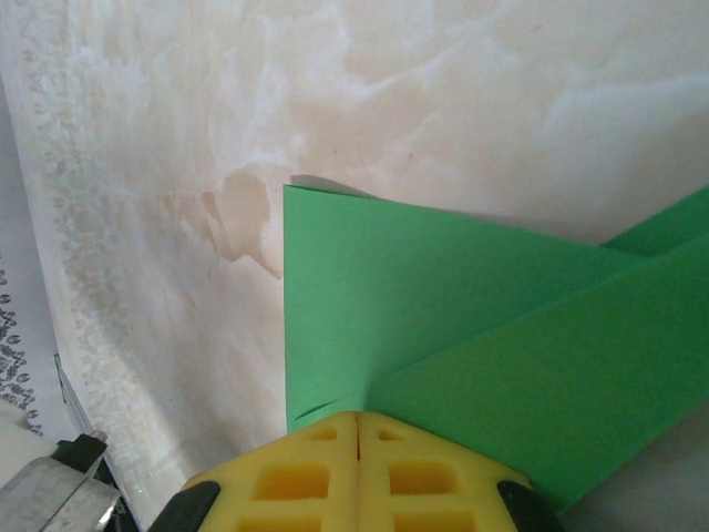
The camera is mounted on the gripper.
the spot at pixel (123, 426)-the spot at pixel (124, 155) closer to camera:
spot at pixel (124, 155)
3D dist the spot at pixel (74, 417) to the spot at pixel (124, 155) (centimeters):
52.2
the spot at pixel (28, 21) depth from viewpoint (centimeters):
29.4
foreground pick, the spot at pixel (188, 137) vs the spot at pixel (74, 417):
spot at pixel (188, 137)
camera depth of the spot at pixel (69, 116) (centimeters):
25.8
